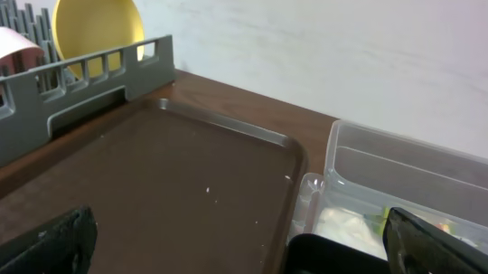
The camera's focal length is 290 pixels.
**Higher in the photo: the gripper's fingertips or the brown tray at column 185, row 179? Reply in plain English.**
The brown tray at column 185, row 179 is higher in the photo.

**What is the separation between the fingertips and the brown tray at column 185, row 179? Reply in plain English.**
Straight-line range from the fingertips to the brown tray at column 185, row 179: 11.3 inches.

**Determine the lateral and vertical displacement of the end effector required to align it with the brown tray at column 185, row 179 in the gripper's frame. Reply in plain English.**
The in-plane displacement from the gripper axis to the brown tray at column 185, row 179 amounts to 2.6 inches to the left and 5.7 inches down.

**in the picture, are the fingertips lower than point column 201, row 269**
No.

